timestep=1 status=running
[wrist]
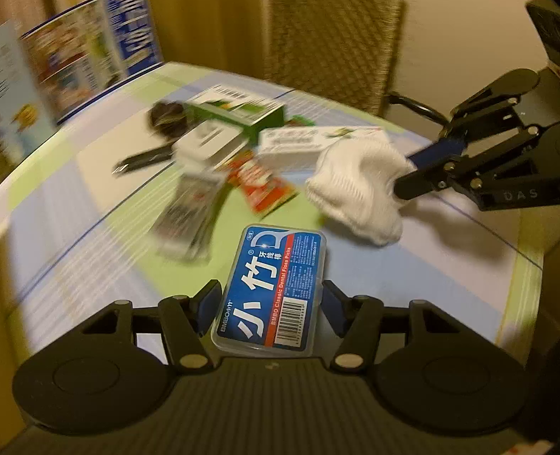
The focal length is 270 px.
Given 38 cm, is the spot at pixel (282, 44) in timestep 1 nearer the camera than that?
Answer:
no
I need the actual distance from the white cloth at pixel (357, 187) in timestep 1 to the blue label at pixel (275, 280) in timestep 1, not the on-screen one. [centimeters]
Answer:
Approximately 7.5 cm.
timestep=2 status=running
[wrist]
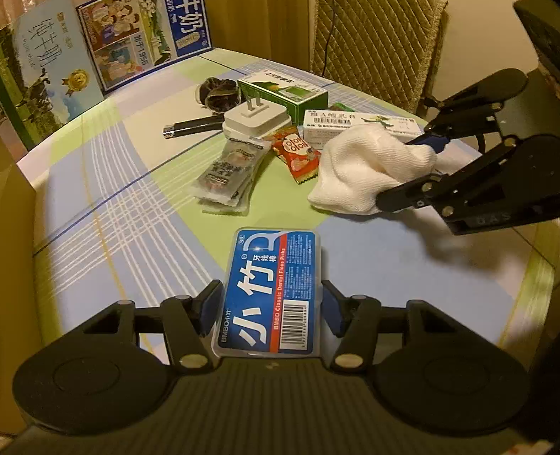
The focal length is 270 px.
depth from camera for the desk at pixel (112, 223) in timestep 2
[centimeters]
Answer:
It's about 22.0 cm away.
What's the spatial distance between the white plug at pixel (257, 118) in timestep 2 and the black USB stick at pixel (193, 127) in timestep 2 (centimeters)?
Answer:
Somewhere around 8.6 cm.
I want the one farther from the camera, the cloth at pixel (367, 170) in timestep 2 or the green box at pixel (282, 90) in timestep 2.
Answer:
The green box sits farther back.
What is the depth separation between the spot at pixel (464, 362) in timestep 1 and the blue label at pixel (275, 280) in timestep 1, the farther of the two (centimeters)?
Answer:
I'd say 9.3 cm.
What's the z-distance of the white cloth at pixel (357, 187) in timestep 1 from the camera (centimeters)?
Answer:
Its depth is about 15.8 cm.
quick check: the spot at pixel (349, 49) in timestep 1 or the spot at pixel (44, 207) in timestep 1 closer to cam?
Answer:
The spot at pixel (44, 207) in timestep 1 is nearer the lens.
